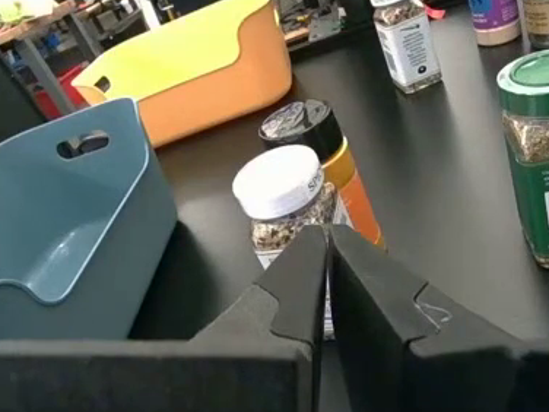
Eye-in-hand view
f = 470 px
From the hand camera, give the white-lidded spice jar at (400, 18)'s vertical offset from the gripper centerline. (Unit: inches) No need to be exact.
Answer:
Up 1 inch.
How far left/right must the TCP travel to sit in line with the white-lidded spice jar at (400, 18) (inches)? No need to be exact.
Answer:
Right 4 inches.
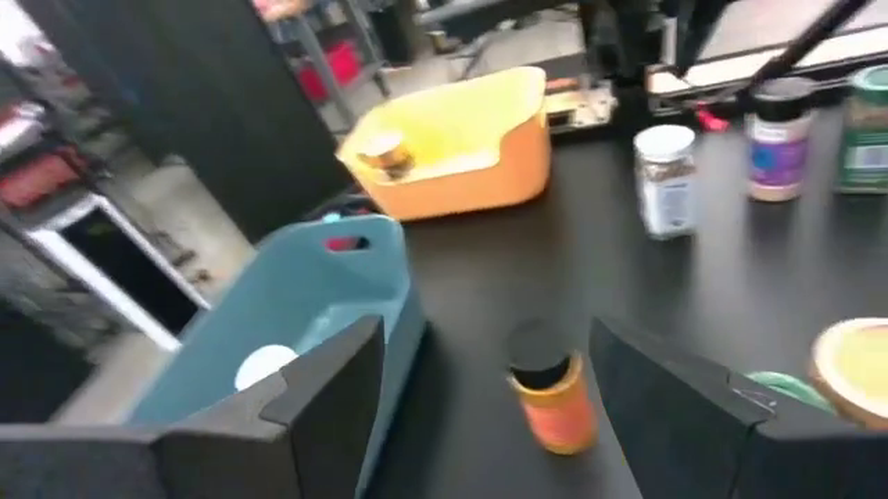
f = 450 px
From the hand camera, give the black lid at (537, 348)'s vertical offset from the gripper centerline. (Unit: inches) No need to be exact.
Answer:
Down 4 inches.
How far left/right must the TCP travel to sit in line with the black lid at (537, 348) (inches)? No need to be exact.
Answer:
Right 2 inches.
